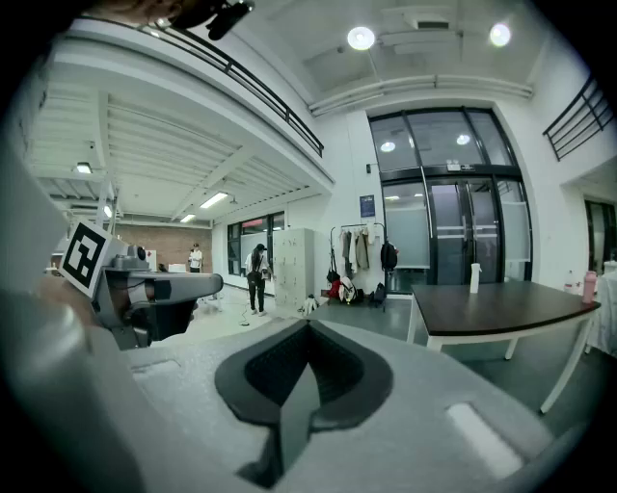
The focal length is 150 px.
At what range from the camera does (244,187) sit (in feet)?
9.921

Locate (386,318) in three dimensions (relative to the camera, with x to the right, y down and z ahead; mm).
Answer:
(1139, 1061, 1903)

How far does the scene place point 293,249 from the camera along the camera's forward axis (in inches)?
120.17

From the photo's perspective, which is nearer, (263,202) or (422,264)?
(422,264)

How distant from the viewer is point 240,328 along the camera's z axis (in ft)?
7.077

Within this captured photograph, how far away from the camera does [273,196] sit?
371.1 centimetres

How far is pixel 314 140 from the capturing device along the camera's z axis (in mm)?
2896

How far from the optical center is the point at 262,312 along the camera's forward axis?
288.4 cm

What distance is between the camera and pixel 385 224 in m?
2.624

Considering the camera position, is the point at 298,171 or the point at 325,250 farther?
the point at 325,250

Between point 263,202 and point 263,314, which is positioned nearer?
point 263,314

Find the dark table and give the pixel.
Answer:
(500, 306)

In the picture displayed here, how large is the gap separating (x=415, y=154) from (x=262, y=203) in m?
3.989

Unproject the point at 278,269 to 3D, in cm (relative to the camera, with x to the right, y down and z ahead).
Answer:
(-71.4, 49.9, 324.3)

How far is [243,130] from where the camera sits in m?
1.232

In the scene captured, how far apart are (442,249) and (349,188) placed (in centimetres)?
227.6

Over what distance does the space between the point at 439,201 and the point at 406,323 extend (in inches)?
93.88

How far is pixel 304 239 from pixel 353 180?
1.626m
